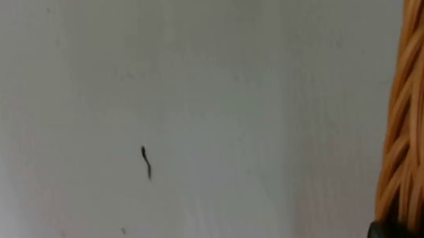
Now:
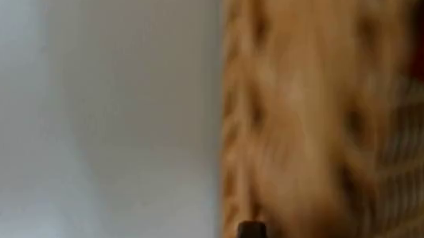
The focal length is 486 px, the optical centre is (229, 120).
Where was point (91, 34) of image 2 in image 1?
out of view
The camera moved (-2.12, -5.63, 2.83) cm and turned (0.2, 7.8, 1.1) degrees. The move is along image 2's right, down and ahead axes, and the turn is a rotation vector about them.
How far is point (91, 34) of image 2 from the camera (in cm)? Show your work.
In image 1: out of view, so can't triangulate
Depth by eye: about 12.8 cm
